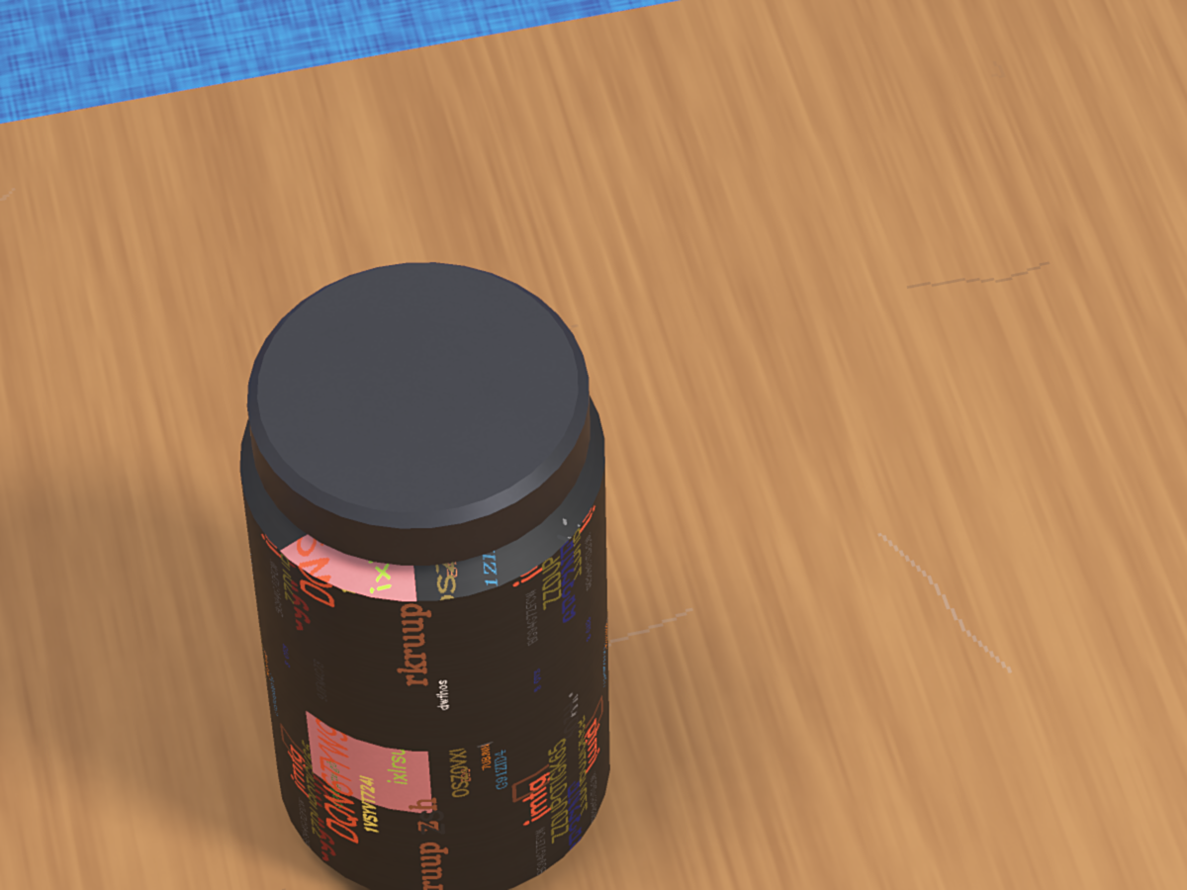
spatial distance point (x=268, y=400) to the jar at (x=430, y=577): 1.7 inches
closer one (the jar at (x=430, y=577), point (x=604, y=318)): the jar at (x=430, y=577)
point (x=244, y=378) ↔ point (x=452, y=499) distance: 7.5 inches
